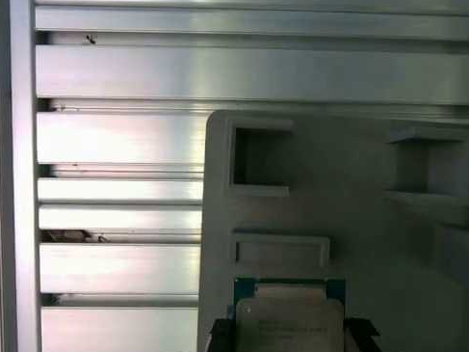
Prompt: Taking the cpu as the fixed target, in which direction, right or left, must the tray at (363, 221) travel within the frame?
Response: left

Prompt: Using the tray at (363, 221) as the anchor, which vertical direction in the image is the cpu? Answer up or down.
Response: down

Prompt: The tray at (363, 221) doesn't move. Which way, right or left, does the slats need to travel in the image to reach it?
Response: right

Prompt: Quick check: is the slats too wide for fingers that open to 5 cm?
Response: nope

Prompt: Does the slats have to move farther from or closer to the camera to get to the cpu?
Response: closer

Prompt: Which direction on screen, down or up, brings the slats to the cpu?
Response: down

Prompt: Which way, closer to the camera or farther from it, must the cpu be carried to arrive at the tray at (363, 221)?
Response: farther

